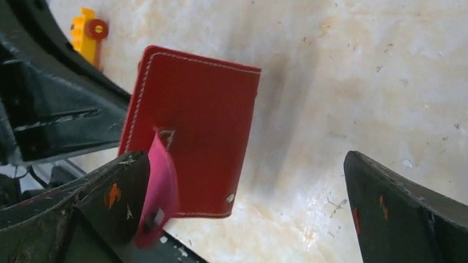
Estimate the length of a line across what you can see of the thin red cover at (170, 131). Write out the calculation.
Actual size ≈ 7.1 cm
Edges: (125, 122), (246, 148)
Size in pixels = √((246 − 125)² + (148 − 122)²) = 124 px
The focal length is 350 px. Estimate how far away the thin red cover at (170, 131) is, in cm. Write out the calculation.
Distance = focal length × actual size ÷ size in pixels = 350 × 7.1 ÷ 124 = 20.0 cm
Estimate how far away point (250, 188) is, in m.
0.28
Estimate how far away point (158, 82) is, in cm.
17.3
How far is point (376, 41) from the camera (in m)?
0.21
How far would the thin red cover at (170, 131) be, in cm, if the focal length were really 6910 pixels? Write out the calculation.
Distance = focal length × actual size ÷ size in pixels = 6910 × 7.1 ÷ 124 = 395.7 cm
